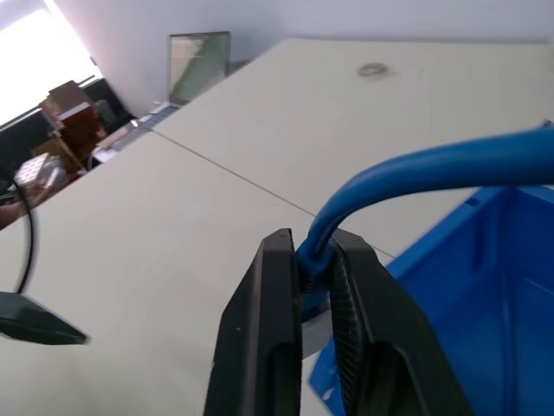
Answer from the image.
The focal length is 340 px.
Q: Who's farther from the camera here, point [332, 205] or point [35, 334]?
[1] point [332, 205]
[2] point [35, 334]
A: 2
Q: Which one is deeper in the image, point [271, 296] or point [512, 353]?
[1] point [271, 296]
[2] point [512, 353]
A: 2
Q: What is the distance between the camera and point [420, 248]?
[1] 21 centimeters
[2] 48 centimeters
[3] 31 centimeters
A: 1
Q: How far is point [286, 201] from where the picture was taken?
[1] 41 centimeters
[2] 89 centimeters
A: 1
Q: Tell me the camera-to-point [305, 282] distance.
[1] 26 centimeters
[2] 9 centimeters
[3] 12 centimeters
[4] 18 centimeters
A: 2
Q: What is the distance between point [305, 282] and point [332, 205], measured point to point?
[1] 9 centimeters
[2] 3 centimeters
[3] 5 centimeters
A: 2
